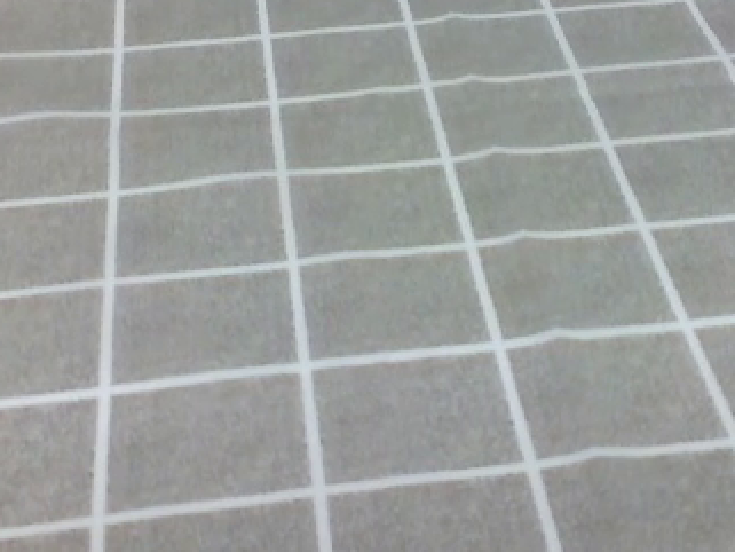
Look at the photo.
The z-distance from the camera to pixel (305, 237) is 39 cm.
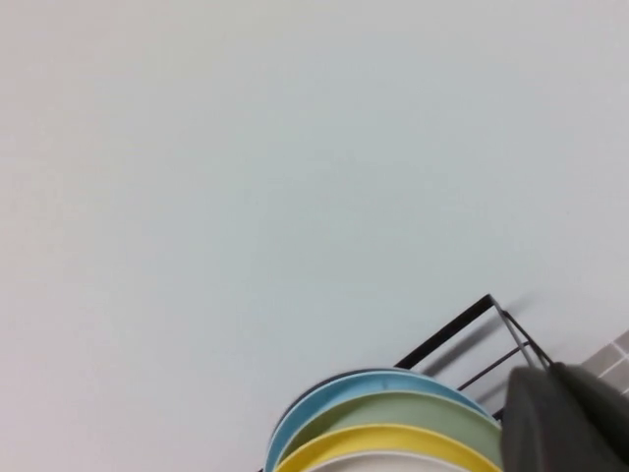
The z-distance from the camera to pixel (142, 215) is 46 cm.
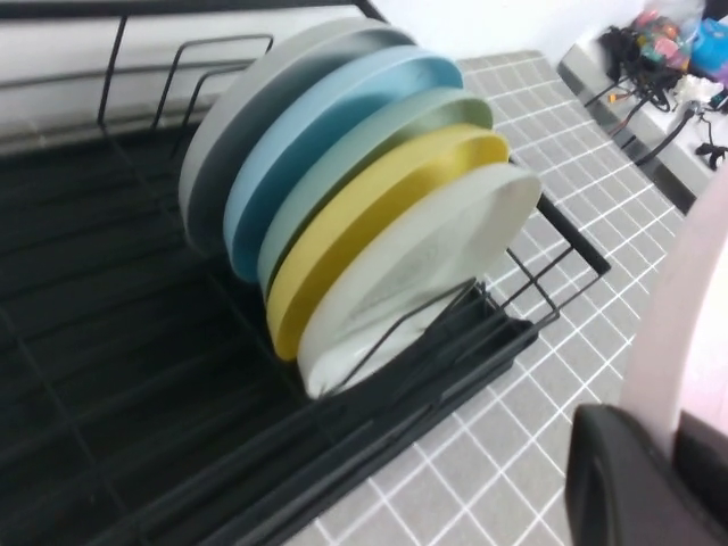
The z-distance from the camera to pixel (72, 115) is 49 cm.
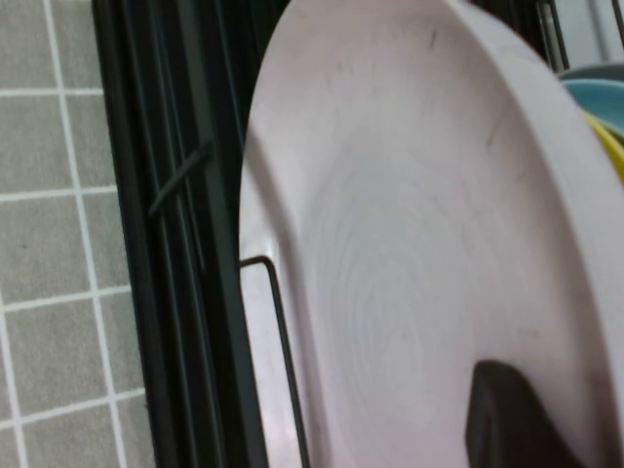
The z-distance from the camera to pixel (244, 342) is 17 cm.
